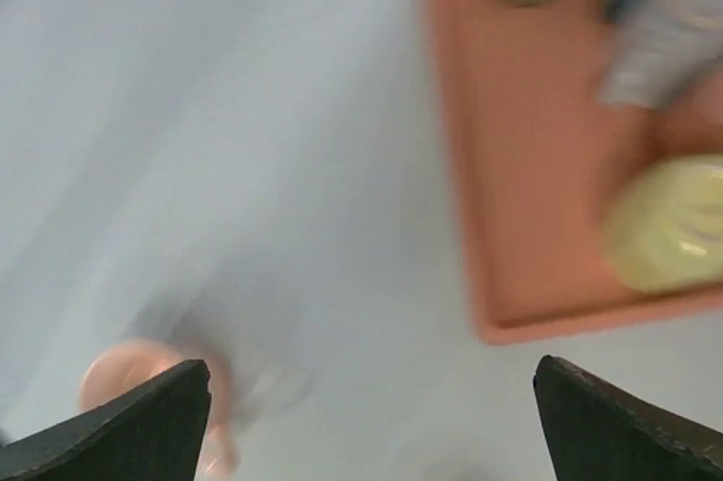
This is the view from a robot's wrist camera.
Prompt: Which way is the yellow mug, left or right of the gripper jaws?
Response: right

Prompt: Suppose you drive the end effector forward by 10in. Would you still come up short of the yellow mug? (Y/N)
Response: N.

